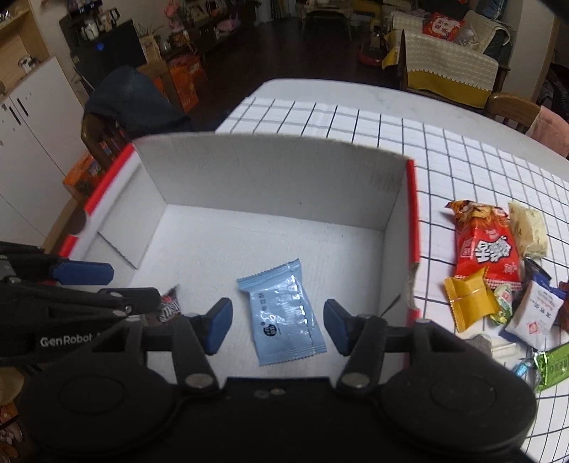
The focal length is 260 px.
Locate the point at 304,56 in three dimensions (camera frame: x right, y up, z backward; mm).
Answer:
(256, 1858, -2171)

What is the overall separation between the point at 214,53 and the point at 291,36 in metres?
0.989

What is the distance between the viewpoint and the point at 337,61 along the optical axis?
205.1 cm

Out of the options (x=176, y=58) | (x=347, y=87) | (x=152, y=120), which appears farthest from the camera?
(x=176, y=58)

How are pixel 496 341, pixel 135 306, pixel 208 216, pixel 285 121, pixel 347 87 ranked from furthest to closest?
pixel 347 87 → pixel 285 121 → pixel 208 216 → pixel 496 341 → pixel 135 306

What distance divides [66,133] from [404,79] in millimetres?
2344

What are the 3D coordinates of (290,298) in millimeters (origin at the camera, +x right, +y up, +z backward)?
(9, -48, -230)

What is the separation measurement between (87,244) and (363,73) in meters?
2.416

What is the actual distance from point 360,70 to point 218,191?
2.331 metres

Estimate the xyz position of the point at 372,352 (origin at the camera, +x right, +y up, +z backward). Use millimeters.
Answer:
(27, -32, -70)

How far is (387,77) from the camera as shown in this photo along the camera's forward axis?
1.820m

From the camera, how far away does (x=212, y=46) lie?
2376mm

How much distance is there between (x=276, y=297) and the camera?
0.758ft

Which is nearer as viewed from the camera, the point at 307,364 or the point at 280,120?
the point at 307,364

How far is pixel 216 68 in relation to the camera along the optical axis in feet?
7.324

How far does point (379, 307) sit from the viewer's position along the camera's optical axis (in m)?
0.230

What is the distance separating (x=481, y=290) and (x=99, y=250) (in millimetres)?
385

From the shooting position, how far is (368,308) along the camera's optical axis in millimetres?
238

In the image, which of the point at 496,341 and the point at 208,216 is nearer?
the point at 496,341

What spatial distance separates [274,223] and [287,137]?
0.110m

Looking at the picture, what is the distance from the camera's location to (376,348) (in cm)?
7.2

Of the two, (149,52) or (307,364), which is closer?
(307,364)

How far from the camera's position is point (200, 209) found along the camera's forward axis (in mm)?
321
